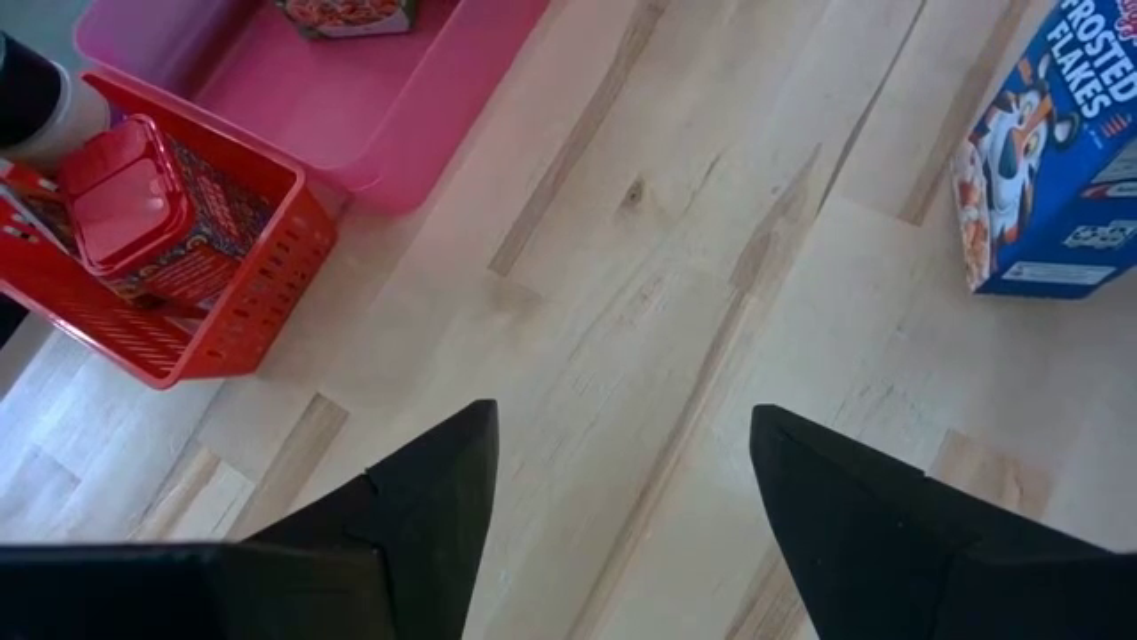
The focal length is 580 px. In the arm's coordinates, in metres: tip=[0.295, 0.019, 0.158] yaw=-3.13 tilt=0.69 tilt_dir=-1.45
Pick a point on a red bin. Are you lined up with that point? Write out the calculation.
Red bin: pixel (281, 272)
Where the gripper would land if lowered straight down: (628, 482)
Gap right in the picture ≈ -0.164 m
Gap up in the picture ≈ 0.095 m
Picture right, in the arm's axes = (cos(yaw), sin(yaw)) = (cos(-3.13), sin(-3.13)) = (-1.000, -0.012)
Picture up, in the arm's axes = (-sin(yaw), cos(yaw)) = (0.012, -1.000)
Move = gap right * picture right + gap up * picture up = -0.164 * (-1.000, -0.012) + 0.095 * (0.012, -1.000) = (0.165, -0.093) m
New position = tip + move = (0.295, 0.019) + (0.165, -0.093) = (0.460, -0.074) m
Length of the move = sqrt(0.165^2 + (-0.093)^2) = 0.189 m
Lined up (within 0.02 m)? 0.189 >= 0.02, so no
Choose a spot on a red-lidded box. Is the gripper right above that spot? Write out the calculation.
Red-lidded box: pixel (130, 192)
Where the gripper would land if lowered straight down: (628, 482)
Gap right in the picture ≈ -0.200 m
Gap up in the picture ≈ 0.108 m
Picture right, in the arm's axes = (cos(yaw), sin(yaw)) = (cos(-3.13), sin(-3.13)) = (-1.000, -0.012)
Picture up, in the arm's axes = (-sin(yaw), cos(yaw)) = (0.012, -1.000)
Move = gap right * picture right + gap up * picture up = -0.200 * (-1.000, -0.012) + 0.108 * (0.012, -1.000) = (0.201, -0.106) m
New position = tip + move = (0.295, 0.019) + (0.201, -0.106) = (0.496, -0.087) m
Length of the move = sqrt(0.201^2 + (-0.106)^2) = 0.227 m
Lined up (within 0.02 m)? 0.227 >= 0.02, so no
